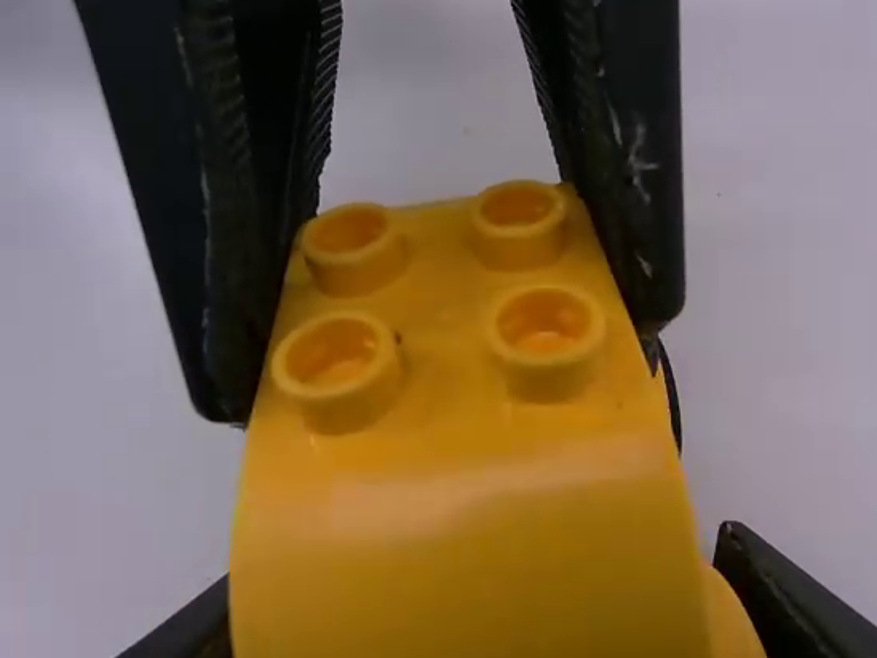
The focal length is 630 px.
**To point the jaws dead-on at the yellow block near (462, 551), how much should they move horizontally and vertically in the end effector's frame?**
To face the yellow block near (462, 551) head-on, the hand should translate 0.004 metres to the left and 0.038 metres up.

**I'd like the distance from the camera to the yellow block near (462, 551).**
The camera sees the yellow block near (462, 551) at a depth of 0.047 metres.

